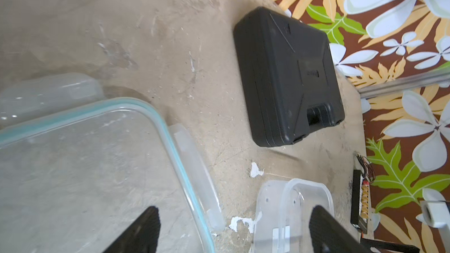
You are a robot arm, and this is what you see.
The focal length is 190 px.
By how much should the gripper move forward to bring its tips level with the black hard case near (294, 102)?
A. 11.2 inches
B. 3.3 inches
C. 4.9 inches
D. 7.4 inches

D

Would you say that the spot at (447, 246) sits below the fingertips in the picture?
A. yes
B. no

A

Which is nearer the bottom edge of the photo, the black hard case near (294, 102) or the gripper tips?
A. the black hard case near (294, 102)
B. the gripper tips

B

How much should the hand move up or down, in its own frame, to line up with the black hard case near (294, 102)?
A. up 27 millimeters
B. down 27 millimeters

B

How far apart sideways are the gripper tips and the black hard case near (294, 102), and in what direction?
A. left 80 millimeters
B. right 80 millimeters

B

